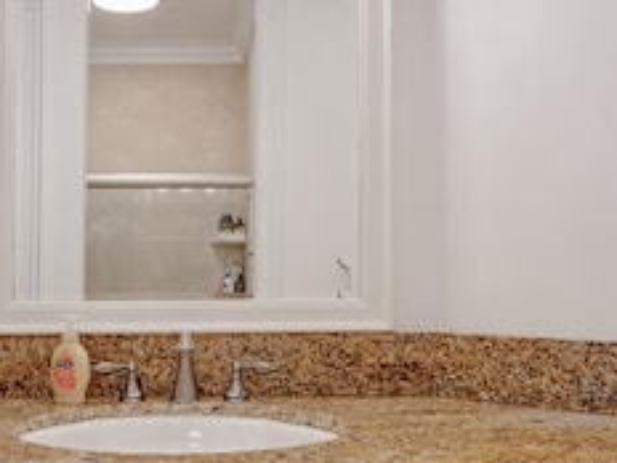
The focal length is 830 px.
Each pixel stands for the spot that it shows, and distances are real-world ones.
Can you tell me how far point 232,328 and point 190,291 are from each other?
12cm

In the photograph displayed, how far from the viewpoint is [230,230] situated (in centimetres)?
168

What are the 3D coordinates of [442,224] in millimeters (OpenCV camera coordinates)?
(267, -6, 1796)

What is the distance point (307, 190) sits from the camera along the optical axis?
1736 mm

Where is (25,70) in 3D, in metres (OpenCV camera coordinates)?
(-0.58, -0.33, 1.67)

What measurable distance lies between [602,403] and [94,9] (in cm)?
123

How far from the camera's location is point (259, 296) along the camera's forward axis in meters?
1.69

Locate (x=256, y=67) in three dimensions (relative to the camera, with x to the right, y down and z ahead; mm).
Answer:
(-115, -324, 1724)

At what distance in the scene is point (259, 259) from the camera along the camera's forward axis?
66.9 inches

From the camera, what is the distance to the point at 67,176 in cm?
165

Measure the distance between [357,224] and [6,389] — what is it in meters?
0.80

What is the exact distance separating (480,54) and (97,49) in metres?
0.76

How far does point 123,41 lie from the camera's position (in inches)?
66.4

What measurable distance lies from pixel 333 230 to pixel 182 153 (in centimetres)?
35

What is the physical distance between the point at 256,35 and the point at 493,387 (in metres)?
0.84

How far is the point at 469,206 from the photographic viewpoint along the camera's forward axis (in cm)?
176

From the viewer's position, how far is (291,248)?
172 cm

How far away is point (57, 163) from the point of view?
1651mm
